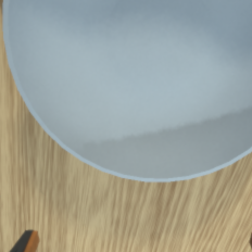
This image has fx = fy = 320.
[request] What distance is the spot at x=192, y=188 from the camera at? Answer in a sentence.
[reply] The spot at x=192, y=188 is at a depth of 0.275m.
[request] Check whether the distance from the camera to the spot at x=136, y=175 exceeds 0.13m. True or false?
[reply] true
[request] Which one is closer to the lens, the bowl seen at x=162, y=49 or the spot at x=215, y=241, in this image? Answer in a sentence.
[reply] Between the bowl seen at x=162, y=49 and the spot at x=215, y=241, the one that comes first in depth is the bowl seen at x=162, y=49.
[request] Find the distance between the spot at x=226, y=228 and the camera. Answer in a sentence.
[reply] The distance from the camera to the spot at x=226, y=228 is 0.292m.
